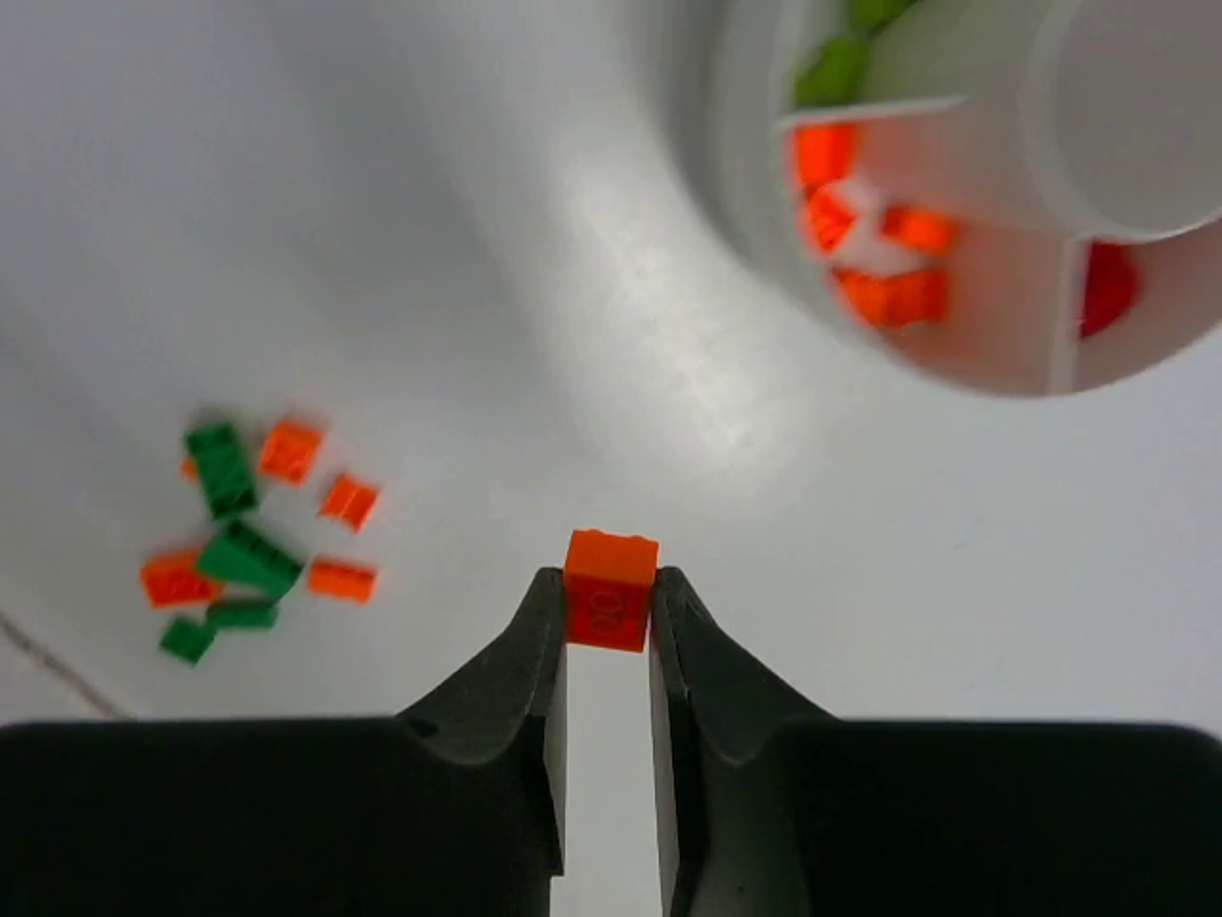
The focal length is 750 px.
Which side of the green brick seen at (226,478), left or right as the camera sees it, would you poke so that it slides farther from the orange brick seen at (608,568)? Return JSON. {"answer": "right"}
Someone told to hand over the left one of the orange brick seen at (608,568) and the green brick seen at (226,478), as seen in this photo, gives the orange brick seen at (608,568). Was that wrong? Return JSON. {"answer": "yes"}
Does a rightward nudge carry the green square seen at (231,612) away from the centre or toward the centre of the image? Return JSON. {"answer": "toward the centre"}
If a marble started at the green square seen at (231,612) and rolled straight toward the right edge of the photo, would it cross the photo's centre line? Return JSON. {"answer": "yes"}
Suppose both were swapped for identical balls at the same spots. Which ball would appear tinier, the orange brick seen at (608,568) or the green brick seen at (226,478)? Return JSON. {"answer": "the green brick"}
